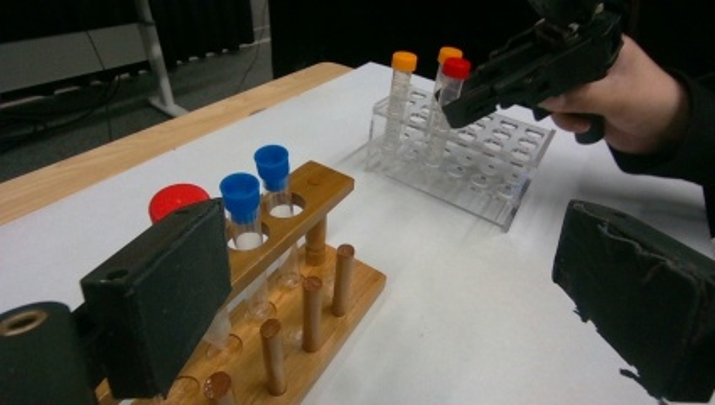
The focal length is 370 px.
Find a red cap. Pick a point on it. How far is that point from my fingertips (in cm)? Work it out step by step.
Where the fingertips would meet: pixel (388, 227), depth ~ 11.4 cm
Red cap: pixel (177, 196), depth ~ 13.1 cm
Forward = object depth - fingertip depth = 13.1 - 11.4 = 1.7 cm
Right of the fingertips ~ -7.4 cm
Down from the fingertips ~ -1.0 cm
Straight-line distance = sqrt(forward**2 + right**2 + down**2) = sqrt(1.7**2 + (-7.4)**2 + (-1.0)**2) = 7.7 cm
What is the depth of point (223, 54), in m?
2.396
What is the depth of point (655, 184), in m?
0.413
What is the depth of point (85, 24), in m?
1.671
